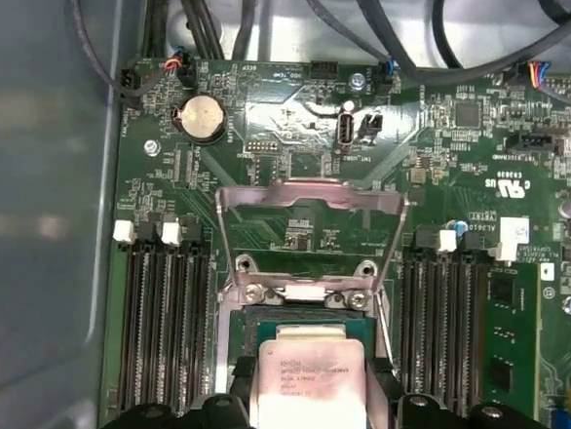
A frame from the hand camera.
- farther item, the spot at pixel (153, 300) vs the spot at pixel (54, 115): spot at pixel (153, 300)
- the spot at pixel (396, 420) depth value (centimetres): 10.4
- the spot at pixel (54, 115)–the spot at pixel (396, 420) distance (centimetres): 15.0
